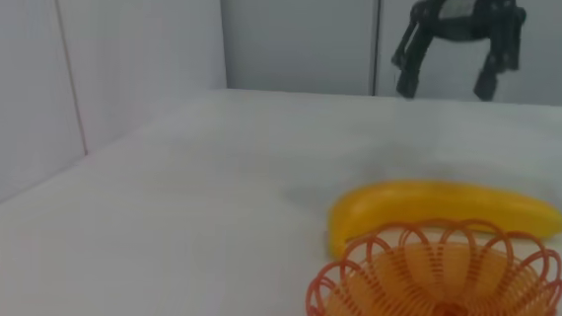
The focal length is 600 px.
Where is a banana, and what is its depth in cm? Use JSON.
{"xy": [442, 207], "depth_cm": 48.6}
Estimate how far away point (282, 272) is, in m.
0.445
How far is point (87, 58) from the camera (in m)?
0.663
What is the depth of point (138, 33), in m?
0.742
